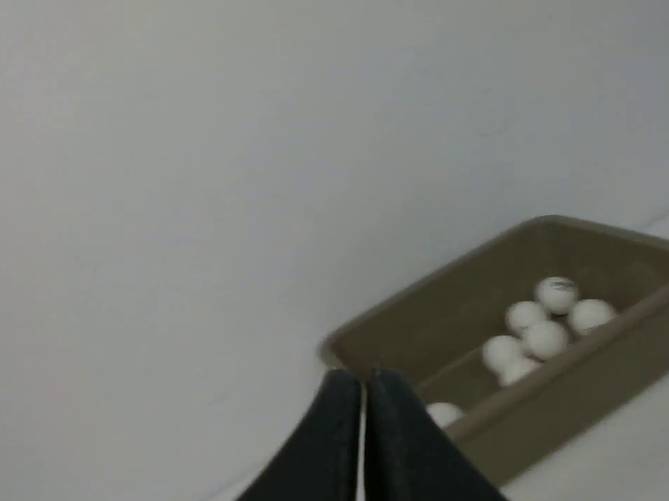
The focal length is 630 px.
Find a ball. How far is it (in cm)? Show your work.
Position in the image: (556, 293)
Endpoints: (545, 308), (567, 278)
Size in pixels = sqrt((567 - 545)^2 + (308 - 278)^2) = 37 px
Physical size: about 3.8 cm
Distance = focal length * physical size / size in pixels = 630 * 3.8 / 37 = 64.7 cm
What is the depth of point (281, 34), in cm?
57.2
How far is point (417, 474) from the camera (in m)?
0.079
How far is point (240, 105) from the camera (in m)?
0.573
